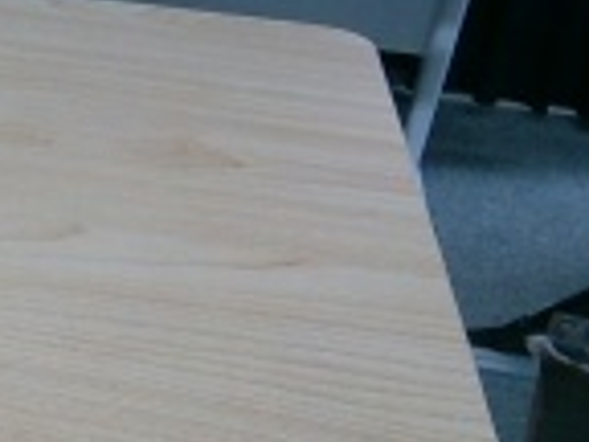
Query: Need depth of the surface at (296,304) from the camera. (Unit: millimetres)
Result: 248
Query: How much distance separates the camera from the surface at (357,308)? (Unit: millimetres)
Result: 251
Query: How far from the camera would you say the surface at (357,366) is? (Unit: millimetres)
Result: 228
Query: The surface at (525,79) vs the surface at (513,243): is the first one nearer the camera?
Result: No.
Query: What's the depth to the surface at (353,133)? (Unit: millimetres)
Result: 368
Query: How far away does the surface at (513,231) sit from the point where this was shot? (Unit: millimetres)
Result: 1819
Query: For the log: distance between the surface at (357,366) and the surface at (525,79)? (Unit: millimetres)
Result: 2231
